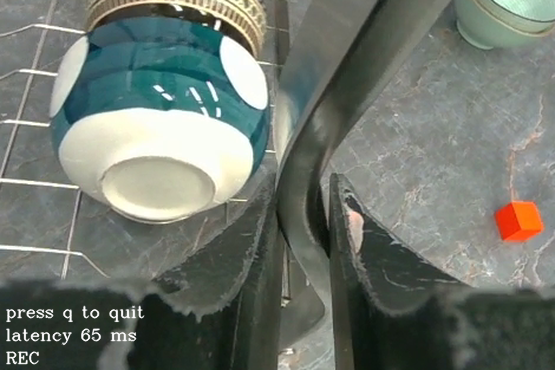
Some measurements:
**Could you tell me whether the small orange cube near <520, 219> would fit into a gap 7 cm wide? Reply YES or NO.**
YES

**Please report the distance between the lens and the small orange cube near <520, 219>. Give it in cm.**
41.9 cm

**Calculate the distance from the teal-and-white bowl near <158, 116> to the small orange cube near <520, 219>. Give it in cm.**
32.7 cm

